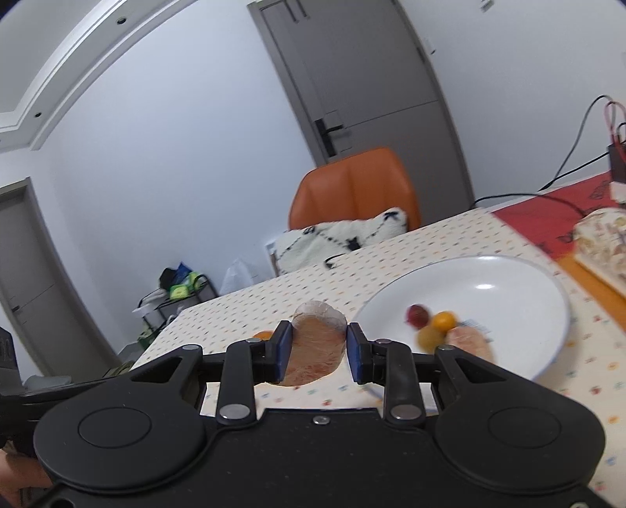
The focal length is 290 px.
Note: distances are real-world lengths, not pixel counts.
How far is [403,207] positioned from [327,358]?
785mm

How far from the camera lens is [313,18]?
1.349 meters

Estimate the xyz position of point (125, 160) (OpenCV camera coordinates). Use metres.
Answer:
(-1.473, -0.737, 1.746)

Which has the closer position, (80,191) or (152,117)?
(152,117)

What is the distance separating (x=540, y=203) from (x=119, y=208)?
8.184ft

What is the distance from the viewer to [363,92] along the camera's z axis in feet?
4.991

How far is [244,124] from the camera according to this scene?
1.643 meters

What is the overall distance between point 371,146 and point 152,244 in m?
1.724

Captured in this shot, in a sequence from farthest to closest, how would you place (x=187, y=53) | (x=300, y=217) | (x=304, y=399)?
(x=187, y=53)
(x=300, y=217)
(x=304, y=399)

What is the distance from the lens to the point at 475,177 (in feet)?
5.094

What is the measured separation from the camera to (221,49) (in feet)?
4.761

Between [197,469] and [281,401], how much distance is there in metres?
0.263

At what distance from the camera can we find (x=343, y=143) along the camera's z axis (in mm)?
1648

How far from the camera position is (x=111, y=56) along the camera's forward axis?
1406mm

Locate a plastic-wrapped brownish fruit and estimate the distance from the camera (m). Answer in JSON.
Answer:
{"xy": [316, 349], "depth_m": 0.132}

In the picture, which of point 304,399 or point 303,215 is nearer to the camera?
point 304,399

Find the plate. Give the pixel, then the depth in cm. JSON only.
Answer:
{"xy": [508, 273], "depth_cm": 26.4}

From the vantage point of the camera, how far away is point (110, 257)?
6.730ft

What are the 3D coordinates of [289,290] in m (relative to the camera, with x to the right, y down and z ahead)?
(-0.059, 0.059, 0.538)
